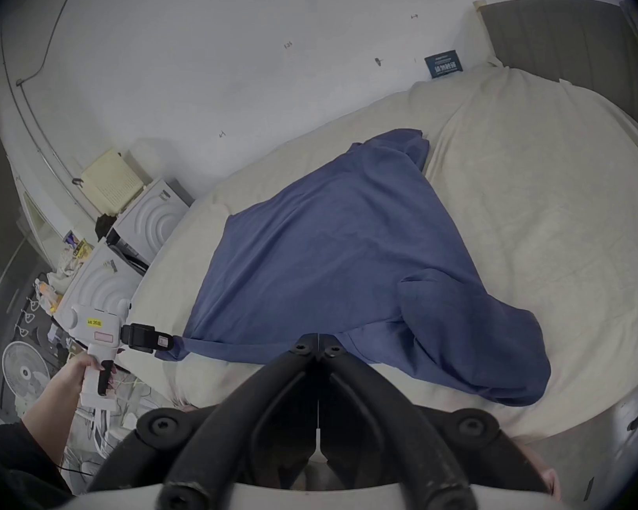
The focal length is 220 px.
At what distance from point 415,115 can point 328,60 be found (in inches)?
24.29

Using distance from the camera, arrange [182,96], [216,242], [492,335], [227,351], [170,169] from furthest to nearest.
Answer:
[170,169] > [182,96] > [216,242] > [227,351] > [492,335]

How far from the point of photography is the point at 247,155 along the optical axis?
125.5 centimetres

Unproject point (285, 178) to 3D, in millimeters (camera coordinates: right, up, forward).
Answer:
(-108, 248, 689)

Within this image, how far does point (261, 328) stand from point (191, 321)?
23.5cm

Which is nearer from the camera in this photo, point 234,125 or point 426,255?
point 426,255

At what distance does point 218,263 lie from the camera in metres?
0.55

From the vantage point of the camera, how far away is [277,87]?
0.92 meters

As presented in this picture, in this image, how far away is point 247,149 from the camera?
1.22m

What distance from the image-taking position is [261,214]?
592mm

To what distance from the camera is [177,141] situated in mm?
1200

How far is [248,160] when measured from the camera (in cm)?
127.7

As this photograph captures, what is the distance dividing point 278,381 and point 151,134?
6.118ft

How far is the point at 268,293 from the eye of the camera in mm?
384

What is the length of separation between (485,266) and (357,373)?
0.23 m

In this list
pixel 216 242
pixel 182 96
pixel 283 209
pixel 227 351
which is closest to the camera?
pixel 227 351

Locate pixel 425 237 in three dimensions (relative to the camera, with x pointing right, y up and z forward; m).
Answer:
(0.141, 0.022, 0.273)

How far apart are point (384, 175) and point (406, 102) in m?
0.53

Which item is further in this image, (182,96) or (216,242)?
(182,96)

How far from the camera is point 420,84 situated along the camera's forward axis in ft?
2.43

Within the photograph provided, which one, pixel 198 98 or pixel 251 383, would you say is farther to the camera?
pixel 198 98

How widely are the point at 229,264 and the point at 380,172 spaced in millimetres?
400

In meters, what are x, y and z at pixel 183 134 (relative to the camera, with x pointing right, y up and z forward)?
(-0.907, 0.789, 1.160)
